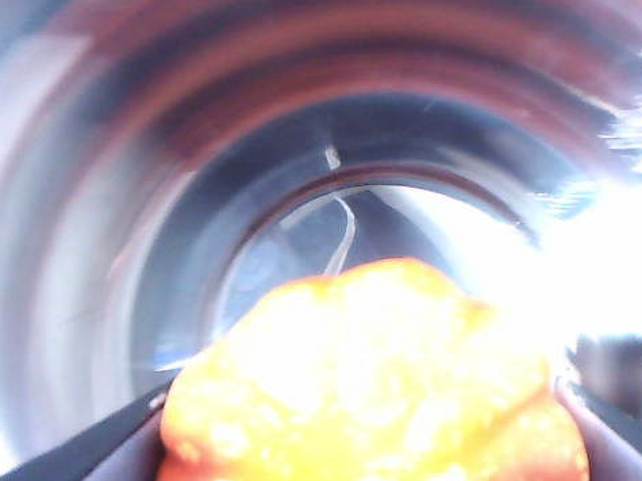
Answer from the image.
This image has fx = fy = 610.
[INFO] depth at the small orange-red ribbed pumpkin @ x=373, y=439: 0.10 meters
